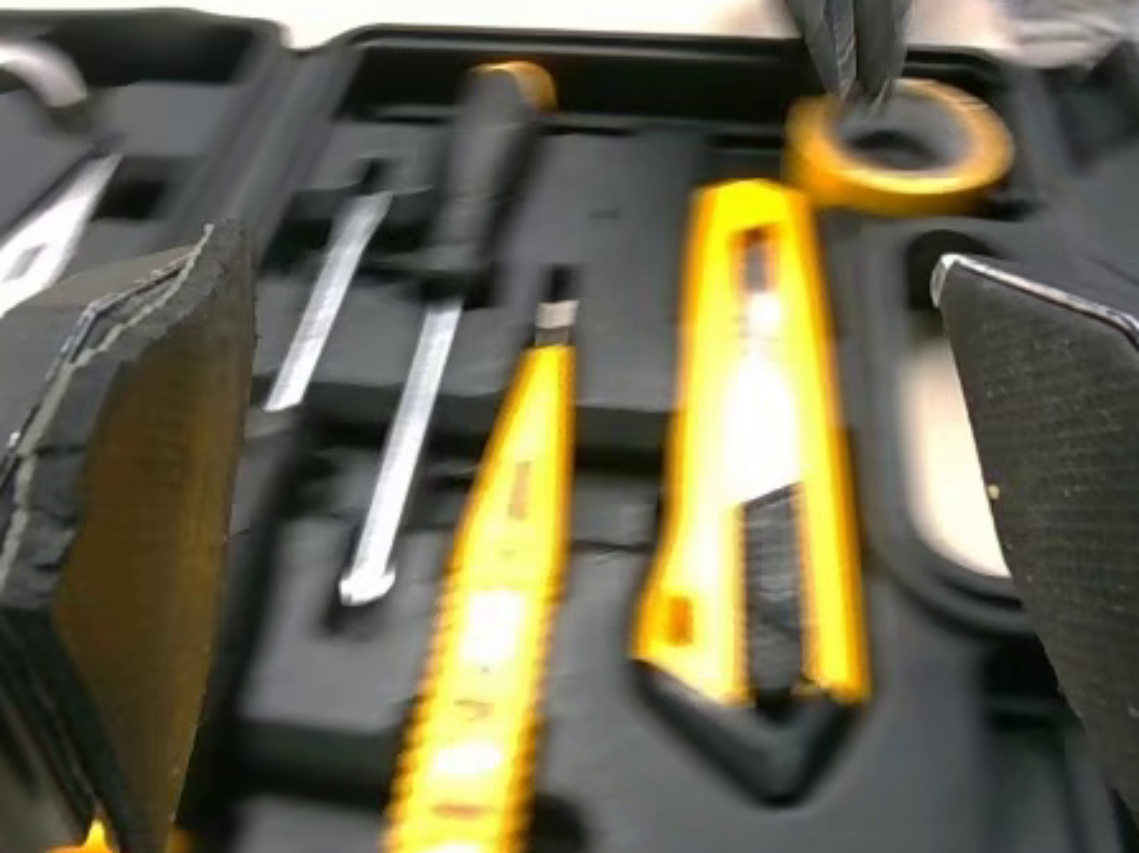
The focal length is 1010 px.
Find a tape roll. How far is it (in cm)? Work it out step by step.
Pixel: (923, 151)
Endpoints: (791, 147), (1012, 147)
Apparent size = 1012 - 791 = 221 px
Real size ~ 5.3 cm
Distance = focal length * real size / apparent size = 1010 * 5.3 / 221 = 24.2 cm
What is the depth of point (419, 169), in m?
0.260
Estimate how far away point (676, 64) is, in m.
0.272
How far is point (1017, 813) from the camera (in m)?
0.161
